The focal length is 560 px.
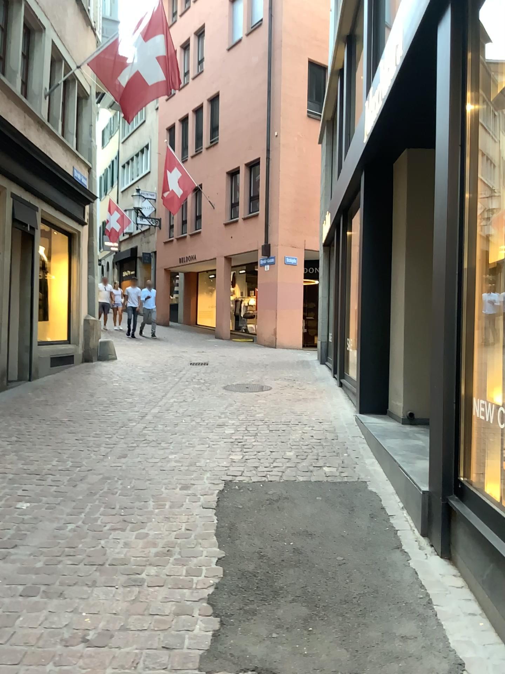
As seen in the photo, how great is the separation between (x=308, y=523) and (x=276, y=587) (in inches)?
29.0

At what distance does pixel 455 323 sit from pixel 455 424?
1.63 feet

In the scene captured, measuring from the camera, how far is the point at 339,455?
4535 millimetres

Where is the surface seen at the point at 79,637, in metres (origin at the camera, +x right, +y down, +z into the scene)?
(-0.65, 1.16, 2.12)

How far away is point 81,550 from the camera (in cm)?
283

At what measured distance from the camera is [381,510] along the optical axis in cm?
336

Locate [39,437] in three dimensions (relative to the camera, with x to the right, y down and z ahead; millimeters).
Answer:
(-1877, 950, 4957)

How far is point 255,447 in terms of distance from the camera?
4.75m

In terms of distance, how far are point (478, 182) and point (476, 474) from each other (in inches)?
56.7

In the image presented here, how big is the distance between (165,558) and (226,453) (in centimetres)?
188

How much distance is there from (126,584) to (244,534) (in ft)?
2.46

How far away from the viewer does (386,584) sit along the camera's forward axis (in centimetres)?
249

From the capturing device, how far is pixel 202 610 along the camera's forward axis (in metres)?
2.28

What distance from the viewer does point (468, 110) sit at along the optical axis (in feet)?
9.20

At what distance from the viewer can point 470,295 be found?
9.10 ft

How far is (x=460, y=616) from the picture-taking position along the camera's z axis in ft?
7.35

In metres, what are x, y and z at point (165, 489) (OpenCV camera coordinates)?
(-0.57, 1.06, 3.72)
